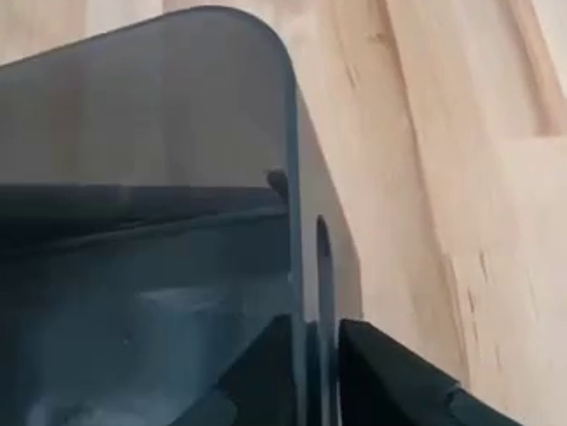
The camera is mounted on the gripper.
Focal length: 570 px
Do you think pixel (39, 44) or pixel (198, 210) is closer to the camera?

Pixel (198, 210), it seems.

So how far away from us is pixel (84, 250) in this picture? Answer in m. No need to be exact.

0.24 m from the camera.

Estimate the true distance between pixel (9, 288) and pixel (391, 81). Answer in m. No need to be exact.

Approximately 0.24 m.

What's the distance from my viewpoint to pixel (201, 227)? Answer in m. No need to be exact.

The depth is 0.21 m.

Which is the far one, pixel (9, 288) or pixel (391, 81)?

Farther: pixel (391, 81)

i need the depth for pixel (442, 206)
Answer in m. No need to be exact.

Pixel (442, 206) sits about 0.31 m away.

